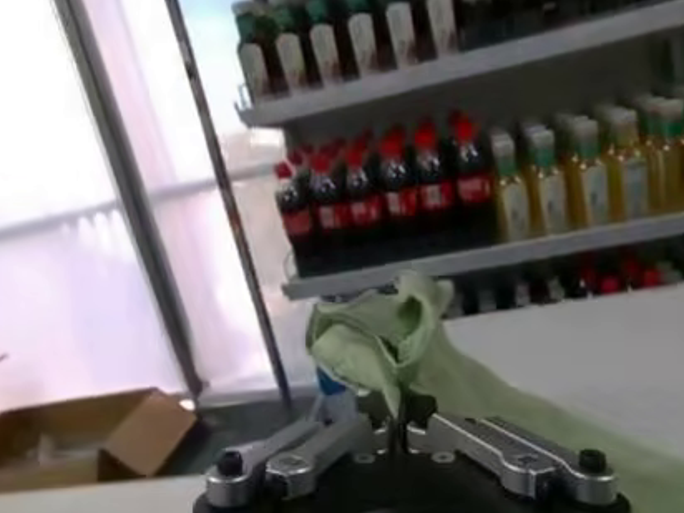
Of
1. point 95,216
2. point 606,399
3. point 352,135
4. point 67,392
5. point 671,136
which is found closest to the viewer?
point 606,399

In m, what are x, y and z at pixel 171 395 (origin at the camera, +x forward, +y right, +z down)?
(2.070, -0.641, 0.526)

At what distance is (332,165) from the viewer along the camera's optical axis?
1.130 meters

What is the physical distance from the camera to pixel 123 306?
2027 mm

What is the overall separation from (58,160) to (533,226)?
1607 mm

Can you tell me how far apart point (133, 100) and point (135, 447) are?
3.692 feet

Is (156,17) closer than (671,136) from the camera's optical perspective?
No

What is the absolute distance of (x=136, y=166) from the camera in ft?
6.088

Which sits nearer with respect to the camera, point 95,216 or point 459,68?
point 459,68

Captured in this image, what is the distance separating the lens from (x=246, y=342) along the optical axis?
6.575 ft

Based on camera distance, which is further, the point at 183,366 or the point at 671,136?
the point at 183,366

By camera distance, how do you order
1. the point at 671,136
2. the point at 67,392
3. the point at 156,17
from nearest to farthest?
the point at 671,136, the point at 156,17, the point at 67,392

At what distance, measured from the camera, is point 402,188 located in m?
1.065

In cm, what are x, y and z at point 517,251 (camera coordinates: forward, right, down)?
(103.3, 33.4, -0.9)

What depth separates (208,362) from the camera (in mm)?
2052

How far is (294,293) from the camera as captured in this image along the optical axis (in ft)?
3.791

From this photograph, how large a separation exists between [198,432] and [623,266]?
5.277ft

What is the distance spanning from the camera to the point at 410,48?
1031 millimetres

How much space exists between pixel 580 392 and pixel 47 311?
6.937 ft

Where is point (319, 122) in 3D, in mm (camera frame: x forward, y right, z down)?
(1381, -55, -335)

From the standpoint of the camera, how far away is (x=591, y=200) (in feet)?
3.297

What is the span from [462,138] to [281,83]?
0.373 meters

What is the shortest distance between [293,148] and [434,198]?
0.507 meters
